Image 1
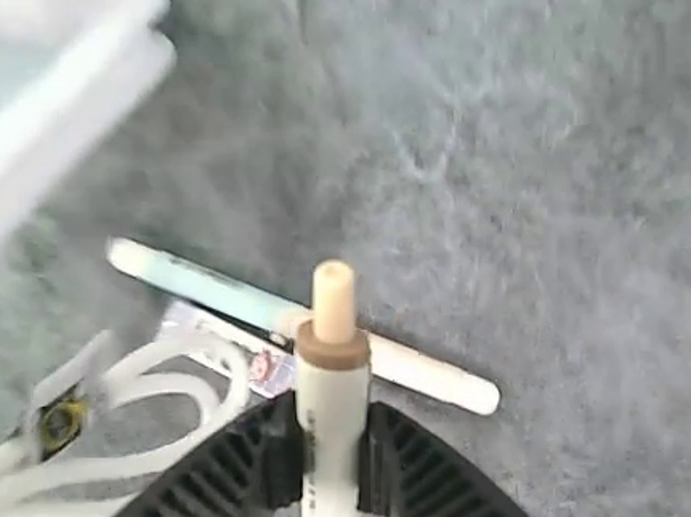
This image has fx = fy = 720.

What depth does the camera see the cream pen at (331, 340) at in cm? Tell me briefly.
About 11.7 centimeters from the camera.
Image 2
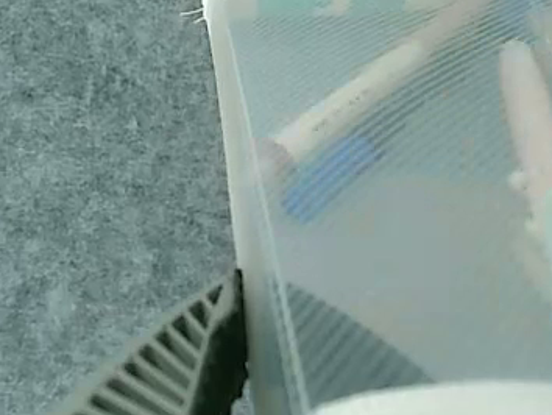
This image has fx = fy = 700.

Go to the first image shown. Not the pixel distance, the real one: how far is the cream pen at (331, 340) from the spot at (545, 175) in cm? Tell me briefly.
Around 14.4 centimeters.
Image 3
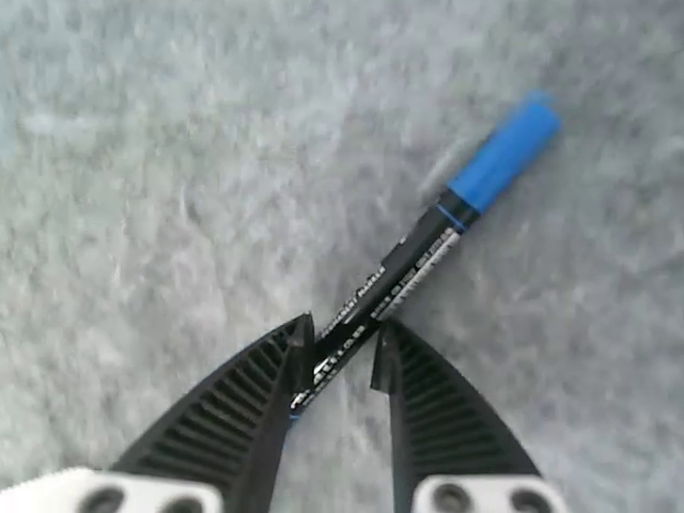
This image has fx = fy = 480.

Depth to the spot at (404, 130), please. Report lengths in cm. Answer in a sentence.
The spot at (404, 130) sits about 12.0 centimeters away.
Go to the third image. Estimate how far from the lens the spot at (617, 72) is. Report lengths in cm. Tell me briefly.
Somewhere near 10.3 centimeters.
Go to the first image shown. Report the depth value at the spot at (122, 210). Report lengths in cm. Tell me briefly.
Roughly 25.8 centimeters.
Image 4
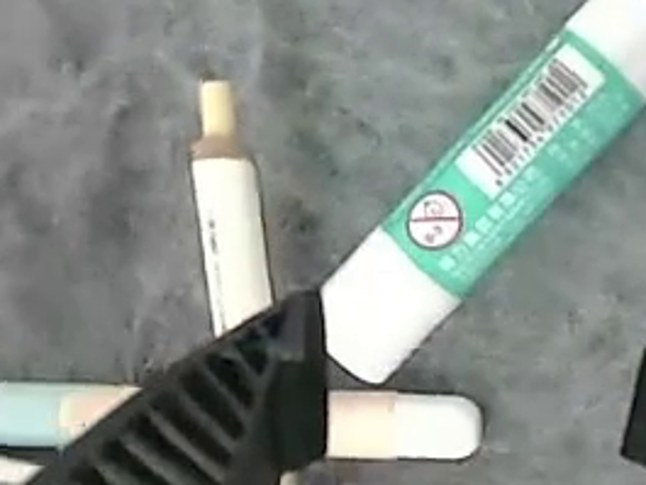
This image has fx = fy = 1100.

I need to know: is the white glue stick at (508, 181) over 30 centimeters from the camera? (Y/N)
N
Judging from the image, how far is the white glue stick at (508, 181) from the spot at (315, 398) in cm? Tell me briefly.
About 7.5 centimeters apart.
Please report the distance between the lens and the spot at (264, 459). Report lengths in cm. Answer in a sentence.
The depth is 11.5 centimeters.
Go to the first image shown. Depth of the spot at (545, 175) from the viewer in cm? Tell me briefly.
Looks like 23.7 centimeters.
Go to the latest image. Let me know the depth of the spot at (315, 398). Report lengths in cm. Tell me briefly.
About 12.5 centimeters.
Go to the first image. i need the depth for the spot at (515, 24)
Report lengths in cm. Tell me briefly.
23.3 centimeters.
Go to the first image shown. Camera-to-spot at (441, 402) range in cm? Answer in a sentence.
It's roughly 25.1 centimeters from the lens.
